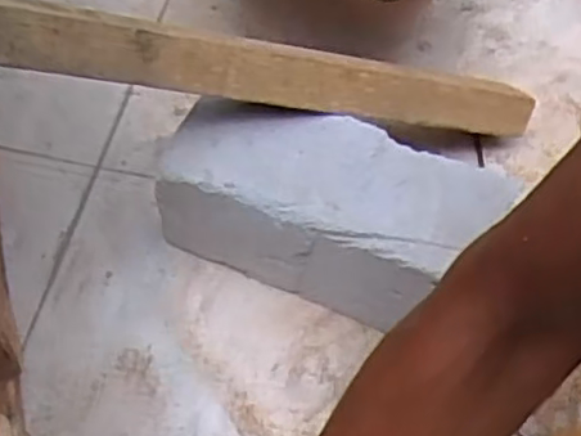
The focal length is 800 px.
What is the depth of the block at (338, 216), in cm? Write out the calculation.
Opposite edges: (164, 146), (463, 250)
Actual span ≈ 23.2 cm
Apparent span = √((463 - 164)² + (250 - 146)²) = 317 px
Depth = focal length × actual span / apparent span = 800 × 23.2 / 317 = 58.5 cm
